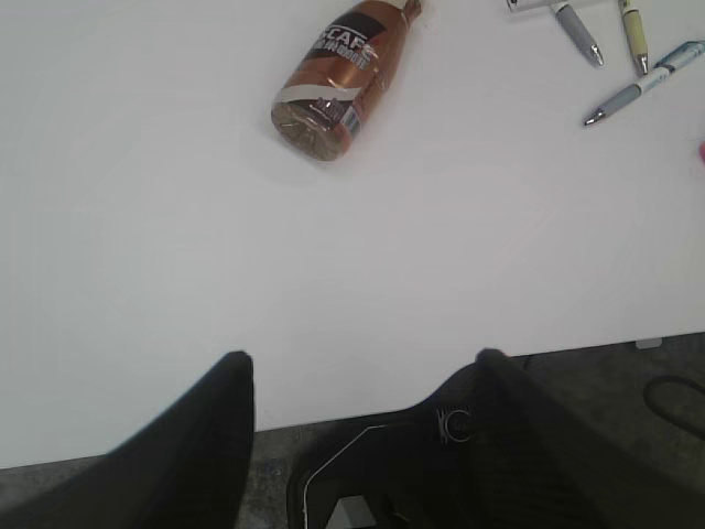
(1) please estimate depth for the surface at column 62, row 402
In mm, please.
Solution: 333 millimeters
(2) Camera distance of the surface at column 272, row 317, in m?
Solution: 0.361 meters
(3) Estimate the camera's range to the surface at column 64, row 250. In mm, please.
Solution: 351 millimeters
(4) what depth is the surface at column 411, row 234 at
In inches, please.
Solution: 15.3 inches
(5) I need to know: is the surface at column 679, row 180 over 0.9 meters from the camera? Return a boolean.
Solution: false
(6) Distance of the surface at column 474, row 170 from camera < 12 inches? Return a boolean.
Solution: false
